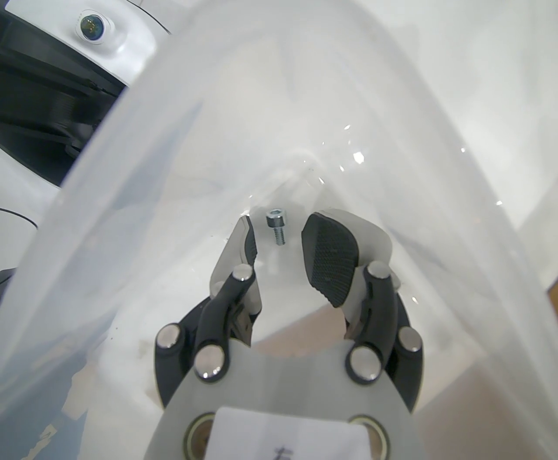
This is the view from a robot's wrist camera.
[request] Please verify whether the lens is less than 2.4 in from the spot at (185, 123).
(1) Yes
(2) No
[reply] 2
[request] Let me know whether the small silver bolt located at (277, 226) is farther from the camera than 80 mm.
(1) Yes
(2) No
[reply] 1
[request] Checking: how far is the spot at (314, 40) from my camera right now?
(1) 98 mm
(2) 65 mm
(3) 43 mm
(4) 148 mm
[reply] 1
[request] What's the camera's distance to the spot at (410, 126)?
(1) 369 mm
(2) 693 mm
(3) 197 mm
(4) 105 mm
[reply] 4
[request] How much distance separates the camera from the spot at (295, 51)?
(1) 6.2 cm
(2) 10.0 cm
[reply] 2
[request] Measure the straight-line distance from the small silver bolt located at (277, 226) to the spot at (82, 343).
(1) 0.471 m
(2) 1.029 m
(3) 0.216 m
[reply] 3
